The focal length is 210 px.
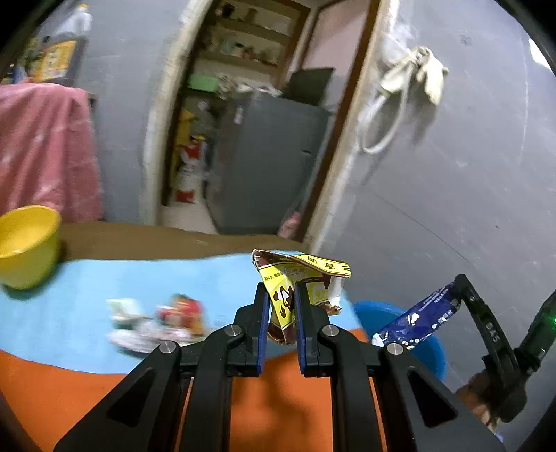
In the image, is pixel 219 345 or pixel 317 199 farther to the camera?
pixel 317 199

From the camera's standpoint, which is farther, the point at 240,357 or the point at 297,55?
the point at 297,55

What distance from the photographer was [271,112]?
938 millimetres

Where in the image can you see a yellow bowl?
(28,243)

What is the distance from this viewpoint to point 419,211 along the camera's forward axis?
63.7 centimetres

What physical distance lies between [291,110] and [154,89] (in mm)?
725

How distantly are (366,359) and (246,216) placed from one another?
1197 millimetres

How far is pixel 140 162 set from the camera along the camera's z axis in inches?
20.76

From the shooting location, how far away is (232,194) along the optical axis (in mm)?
1119

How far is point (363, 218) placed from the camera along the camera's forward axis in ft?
2.90

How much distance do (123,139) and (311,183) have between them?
3.273 feet

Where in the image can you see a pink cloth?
(45, 146)

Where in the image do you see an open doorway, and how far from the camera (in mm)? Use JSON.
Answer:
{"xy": [250, 132], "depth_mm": 959}

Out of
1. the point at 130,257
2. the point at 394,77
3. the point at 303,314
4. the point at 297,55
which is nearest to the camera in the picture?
the point at 303,314

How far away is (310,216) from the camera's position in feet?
3.28

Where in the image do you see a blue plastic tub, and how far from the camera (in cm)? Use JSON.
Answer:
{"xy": [430, 350], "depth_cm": 33.4}

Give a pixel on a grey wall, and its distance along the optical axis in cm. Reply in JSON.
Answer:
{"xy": [451, 173], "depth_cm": 51.2}

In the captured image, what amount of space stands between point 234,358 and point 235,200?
1128 millimetres

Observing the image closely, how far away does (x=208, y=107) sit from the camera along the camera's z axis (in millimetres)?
1306

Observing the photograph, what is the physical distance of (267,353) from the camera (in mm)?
186

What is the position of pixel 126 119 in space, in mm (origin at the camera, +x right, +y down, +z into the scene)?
(-449, -337, 436)

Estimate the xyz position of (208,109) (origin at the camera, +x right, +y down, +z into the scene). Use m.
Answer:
(-0.525, -0.919, 1.310)
